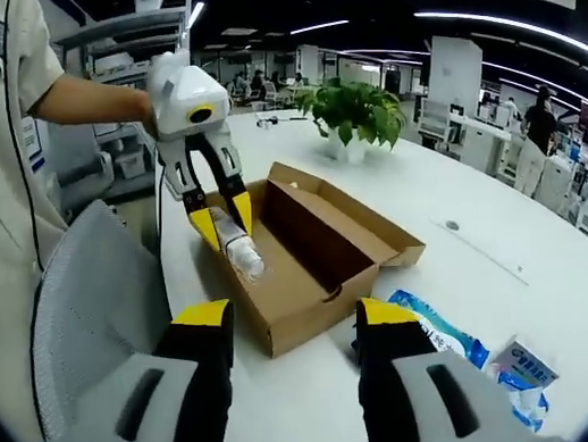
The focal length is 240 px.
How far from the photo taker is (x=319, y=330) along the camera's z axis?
280mm

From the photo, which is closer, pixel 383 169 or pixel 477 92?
pixel 383 169

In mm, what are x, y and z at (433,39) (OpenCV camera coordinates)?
(3286, -4122, 3628)

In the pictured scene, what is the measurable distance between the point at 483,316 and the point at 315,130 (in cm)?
115.2

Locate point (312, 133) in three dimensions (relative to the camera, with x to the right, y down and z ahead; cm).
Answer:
(9.6, -44.3, 115.5)

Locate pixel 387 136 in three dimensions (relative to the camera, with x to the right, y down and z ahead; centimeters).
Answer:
(30.0, -26.3, 68.6)

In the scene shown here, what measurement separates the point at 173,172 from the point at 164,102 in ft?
0.234

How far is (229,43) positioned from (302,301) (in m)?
6.948

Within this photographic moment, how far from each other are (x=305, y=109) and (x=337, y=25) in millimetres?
5683

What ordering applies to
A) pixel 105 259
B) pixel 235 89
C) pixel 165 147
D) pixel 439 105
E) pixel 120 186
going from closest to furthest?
pixel 165 147 → pixel 105 259 → pixel 120 186 → pixel 439 105 → pixel 235 89

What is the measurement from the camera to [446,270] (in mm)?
373

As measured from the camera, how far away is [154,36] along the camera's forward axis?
2.111 meters

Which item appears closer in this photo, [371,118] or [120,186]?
[371,118]

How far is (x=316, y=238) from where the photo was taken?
377mm

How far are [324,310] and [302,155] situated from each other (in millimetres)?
703

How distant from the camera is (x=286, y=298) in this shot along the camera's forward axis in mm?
343

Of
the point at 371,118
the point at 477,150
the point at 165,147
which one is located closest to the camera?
the point at 165,147

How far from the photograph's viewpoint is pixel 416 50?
416.3 cm

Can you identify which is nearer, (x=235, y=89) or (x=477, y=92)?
(x=477, y=92)

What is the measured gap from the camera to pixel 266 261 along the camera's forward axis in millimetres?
405

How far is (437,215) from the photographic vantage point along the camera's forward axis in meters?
0.527

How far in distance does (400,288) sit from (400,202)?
0.970 feet

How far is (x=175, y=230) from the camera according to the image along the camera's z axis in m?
0.475
